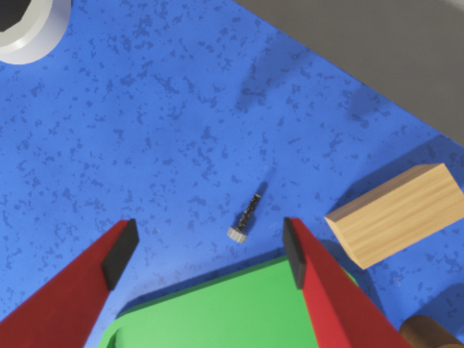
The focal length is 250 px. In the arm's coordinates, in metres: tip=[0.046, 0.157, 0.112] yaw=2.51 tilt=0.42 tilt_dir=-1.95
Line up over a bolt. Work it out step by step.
Bolt: pixel (239, 231)
Spot straight below the gripper: (229, 209)
Error right in the picture ~ 0.008 m
Error up in the picture ~ -0.014 m
Picture right, in the arm's axes = (cos(yaw), sin(yaw)) = (cos(2.51), sin(2.51)) = (-0.807, 0.590)
Picture up, in the arm's axes = (-sin(yaw), cos(yaw)) = (-0.590, -0.807)
Move = error right * picture right + error up * picture up = 0.008 * (-0.807, 0.590) + (-0.014) * (-0.590, -0.807) = (0.002, 0.016) m
Goal = tip + move = (0.046, 0.157) + (0.002, 0.016) = (0.048, 0.173) m
Distance to move = sqrt(0.002**2 + 0.016**2) = 0.016 m
Lined up before moving (within 0.02 m)? 0.016 < 0.02, so yes
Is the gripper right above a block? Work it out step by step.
Block: pixel (399, 213)
Spot straight below the gripper: (229, 209)
Error right in the picture ~ 0.102 m
Error up in the picture ~ 0.001 m
Picture right, in the arm's axes = (cos(yaw), sin(yaw)) = (cos(2.51), sin(2.51)) = (-0.807, 0.590)
Picture up, in the arm's axes = (-sin(yaw), cos(yaw)) = (-0.590, -0.807)
Move = error right * picture right + error up * picture up = 0.102 * (-0.807, 0.590) + 0.001 * (-0.590, -0.807) = (-0.083, 0.059) m
Goal = tip + move = (0.046, 0.157) + (-0.083, 0.059) = (-0.037, 0.216) m
Distance to move = sqrt((-0.083)**2 + 0.059**2) = 0.102 m
Lined up (within 0.02 m)? 0.102 >= 0.02, so no
